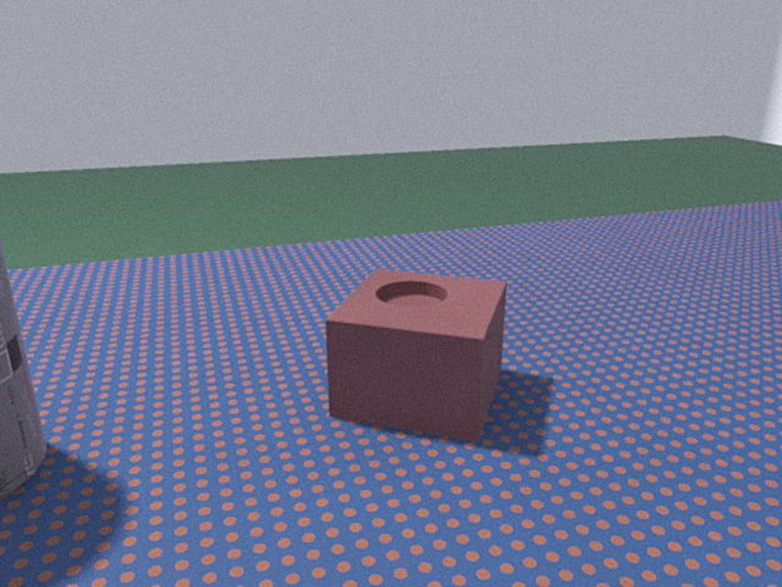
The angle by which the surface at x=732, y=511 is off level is 0°.
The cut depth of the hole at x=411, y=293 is 7 mm.
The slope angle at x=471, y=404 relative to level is 90°.
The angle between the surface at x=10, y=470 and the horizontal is 90°.
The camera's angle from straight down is 69°.
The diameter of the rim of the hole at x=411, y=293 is 35 mm.
